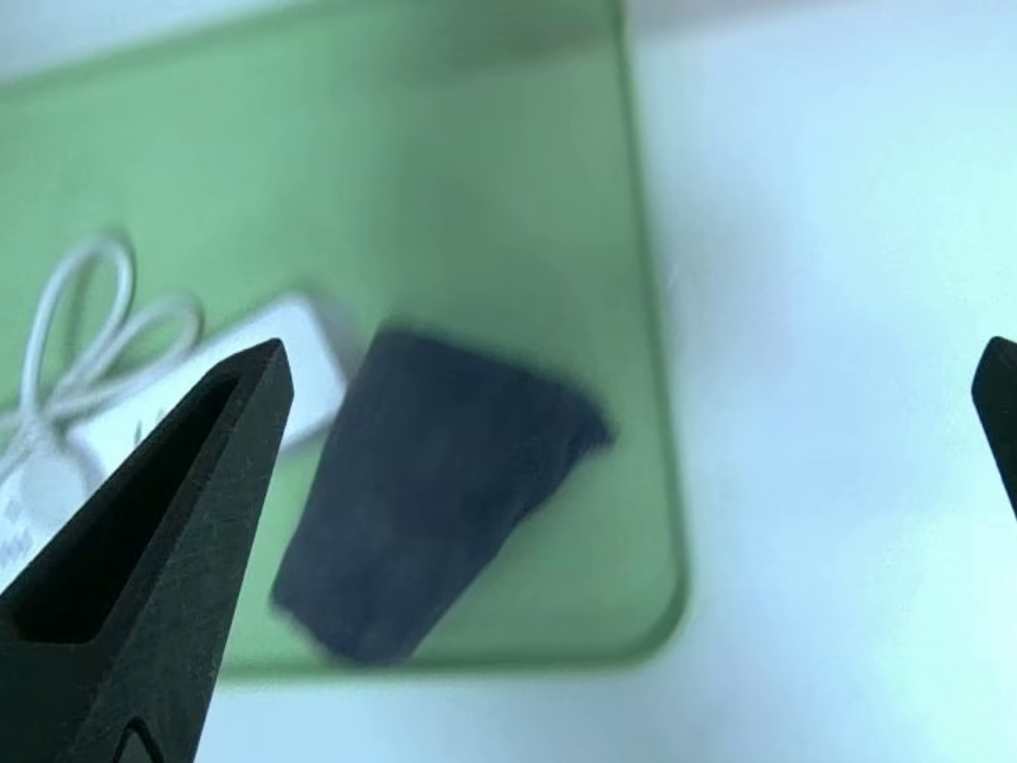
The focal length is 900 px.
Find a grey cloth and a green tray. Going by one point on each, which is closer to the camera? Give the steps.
Grey cloth: at (461, 438), depth ~ 29.4 cm
Green tray: at (361, 149), depth ~ 35.5 cm
Comparison: 29.4 < 35.5
Closer: grey cloth
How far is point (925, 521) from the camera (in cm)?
30.3
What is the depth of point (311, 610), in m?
0.31
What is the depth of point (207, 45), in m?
0.37
